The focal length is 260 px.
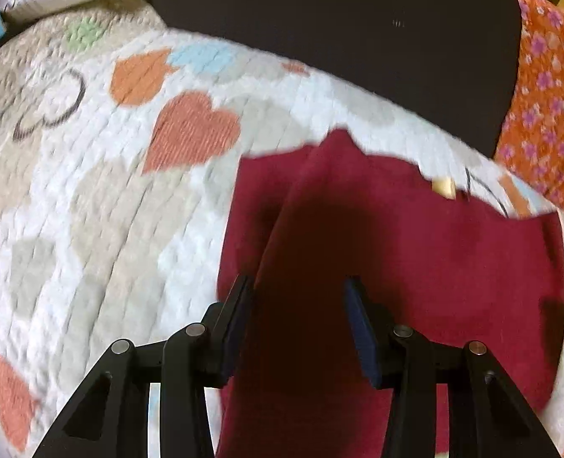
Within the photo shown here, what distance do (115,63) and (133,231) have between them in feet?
0.770

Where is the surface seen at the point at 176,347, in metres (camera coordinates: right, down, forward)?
(-0.033, 0.036, 0.069)

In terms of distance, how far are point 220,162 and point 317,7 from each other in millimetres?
254

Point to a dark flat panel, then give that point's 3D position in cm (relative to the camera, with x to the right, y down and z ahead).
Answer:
[343,39], at (7.8, -25.3, 27.2)

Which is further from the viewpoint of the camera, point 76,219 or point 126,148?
point 126,148

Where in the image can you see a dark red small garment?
(406,248)

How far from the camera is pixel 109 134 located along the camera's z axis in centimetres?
19.4

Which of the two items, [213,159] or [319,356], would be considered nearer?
[319,356]

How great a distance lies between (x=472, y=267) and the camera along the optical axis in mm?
183

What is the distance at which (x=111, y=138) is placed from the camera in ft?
0.634

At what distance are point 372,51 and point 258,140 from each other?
217mm

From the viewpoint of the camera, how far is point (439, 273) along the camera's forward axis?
17.4 cm

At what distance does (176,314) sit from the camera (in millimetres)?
163

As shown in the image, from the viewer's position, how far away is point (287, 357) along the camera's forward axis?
124 mm

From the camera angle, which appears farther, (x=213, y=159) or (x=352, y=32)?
(x=352, y=32)

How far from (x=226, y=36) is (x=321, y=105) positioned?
20.7cm

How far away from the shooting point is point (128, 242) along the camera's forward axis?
0.171 m

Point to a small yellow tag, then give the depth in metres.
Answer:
[445,188], 0.213 metres

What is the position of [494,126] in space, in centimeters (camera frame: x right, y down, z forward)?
(33.4, -16.2, 28.4)

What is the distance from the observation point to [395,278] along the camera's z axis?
163 mm
